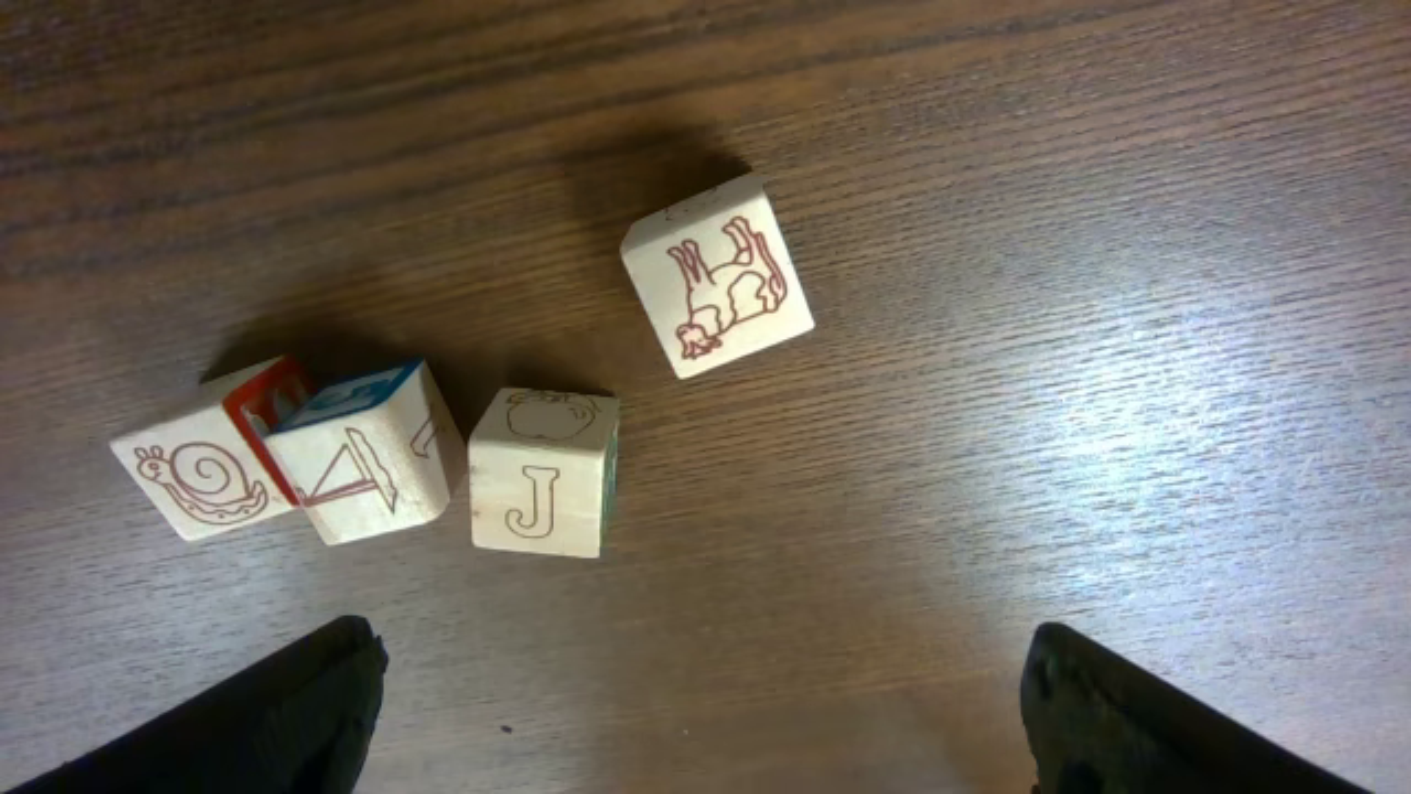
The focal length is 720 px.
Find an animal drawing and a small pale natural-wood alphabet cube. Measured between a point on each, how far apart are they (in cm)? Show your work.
Animal drawing: at (199, 473), depth ≈ 15.9 cm
Small pale natural-wood alphabet cube: at (545, 431), depth ≈ 16.2 cm
Gap in the image plane ≈ 7.8 cm
Depth gap = 16.2 − 15.9 = 0.3 cm
Total distance = √(gap in the image plane² + depth gap²) = √(7.8² + 0.3²) = 7.8 cm
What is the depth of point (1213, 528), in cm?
19.9
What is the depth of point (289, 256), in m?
0.17
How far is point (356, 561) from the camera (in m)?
0.21
